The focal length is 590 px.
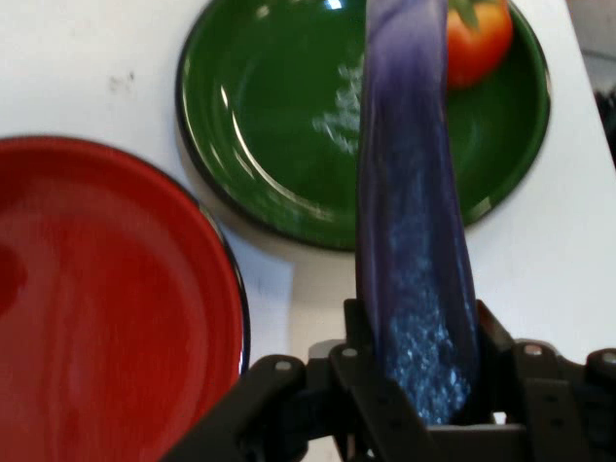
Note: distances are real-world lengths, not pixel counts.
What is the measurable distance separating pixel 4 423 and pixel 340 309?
7.53 inches

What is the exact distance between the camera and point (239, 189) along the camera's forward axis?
343 mm

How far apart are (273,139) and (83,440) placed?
20.4cm

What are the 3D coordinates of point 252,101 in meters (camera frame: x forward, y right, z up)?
(0.382, -0.036, 0.084)

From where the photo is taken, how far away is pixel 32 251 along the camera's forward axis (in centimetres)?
35.0

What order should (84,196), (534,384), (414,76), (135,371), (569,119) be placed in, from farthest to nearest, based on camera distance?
(569,119) > (84,196) > (135,371) > (414,76) > (534,384)

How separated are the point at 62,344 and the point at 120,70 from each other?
18.2 centimetres

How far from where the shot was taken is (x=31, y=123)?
38.2 centimetres

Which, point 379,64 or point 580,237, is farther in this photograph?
point 580,237

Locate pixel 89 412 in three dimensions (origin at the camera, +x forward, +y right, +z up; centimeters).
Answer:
(31.9, -11.7, -9.8)

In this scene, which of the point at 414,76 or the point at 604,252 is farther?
the point at 604,252

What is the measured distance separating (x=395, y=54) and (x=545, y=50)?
268 millimetres

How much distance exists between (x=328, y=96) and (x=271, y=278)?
0.416 feet

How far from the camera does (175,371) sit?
326mm

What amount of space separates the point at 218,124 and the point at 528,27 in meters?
0.200

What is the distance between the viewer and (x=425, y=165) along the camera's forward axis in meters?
0.170

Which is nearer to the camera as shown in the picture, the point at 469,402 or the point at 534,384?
the point at 534,384

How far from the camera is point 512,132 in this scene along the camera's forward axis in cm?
36.3

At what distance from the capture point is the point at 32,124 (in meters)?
0.382

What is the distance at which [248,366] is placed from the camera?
0.999ft

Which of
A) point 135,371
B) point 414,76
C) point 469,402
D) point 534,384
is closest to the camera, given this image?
point 534,384

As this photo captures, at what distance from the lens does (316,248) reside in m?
0.354

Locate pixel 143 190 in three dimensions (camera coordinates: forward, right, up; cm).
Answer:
(33.8, -9.4, 2.3)
